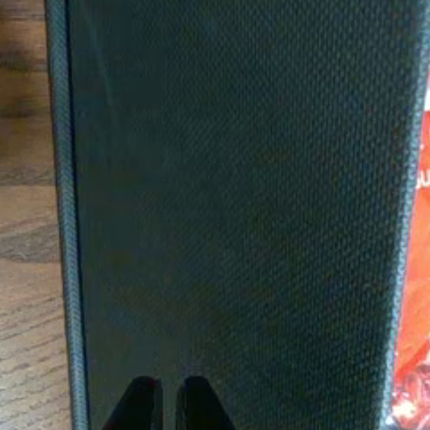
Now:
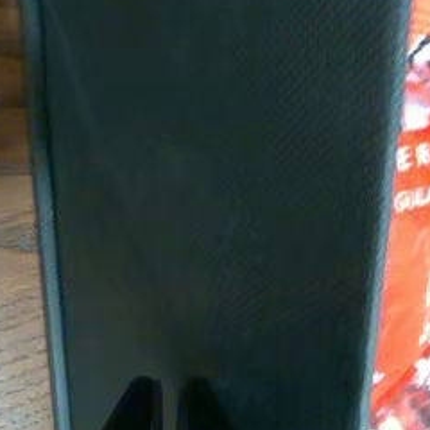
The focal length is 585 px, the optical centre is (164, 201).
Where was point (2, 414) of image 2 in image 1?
[4, 423]
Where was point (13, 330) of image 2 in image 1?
[13, 339]
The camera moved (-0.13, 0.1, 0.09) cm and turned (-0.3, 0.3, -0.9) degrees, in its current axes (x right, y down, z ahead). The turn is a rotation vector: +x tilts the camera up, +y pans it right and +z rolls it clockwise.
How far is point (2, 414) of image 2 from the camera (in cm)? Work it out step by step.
Same point in image 1: (4, 423)
Lens distortion: small
Without the rotation = (4, 423) rotated by (0.3, -0.3, 0.9) degrees = (-2, 417)
Parallax in x = -2 - 2 = -4 px, too small to triangulate
Depth by eye ≈ 13.0 cm
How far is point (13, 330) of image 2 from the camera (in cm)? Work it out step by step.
Same point in image 1: (13, 339)
Lens distortion: small
Without the rotation = (13, 339) rotated by (0.3, -0.3, 0.9) degrees = (8, 334)
Parallax in x = 8 - 13 = -5 px, too small to triangulate
Depth by eye ≈ 12.7 cm
